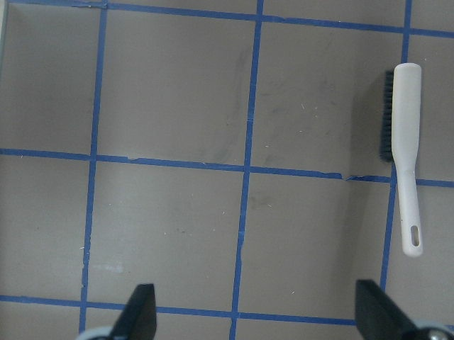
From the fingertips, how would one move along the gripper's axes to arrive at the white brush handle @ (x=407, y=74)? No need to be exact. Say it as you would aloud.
Right: twenty-four centimetres, then up: sixteen centimetres, then forward: thirty-three centimetres
